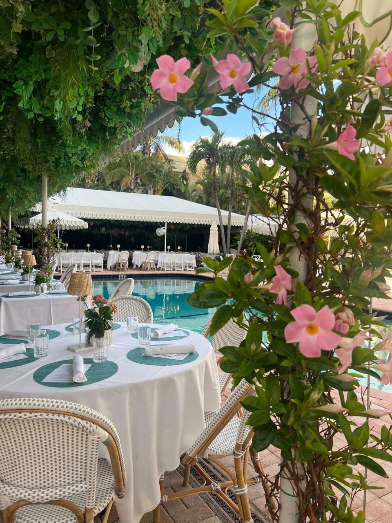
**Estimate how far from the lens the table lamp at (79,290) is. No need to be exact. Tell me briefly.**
I'd say 8 ft.

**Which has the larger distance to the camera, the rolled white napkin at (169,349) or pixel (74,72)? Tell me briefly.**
Looks like the rolled white napkin at (169,349).

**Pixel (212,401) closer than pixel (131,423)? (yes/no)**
no

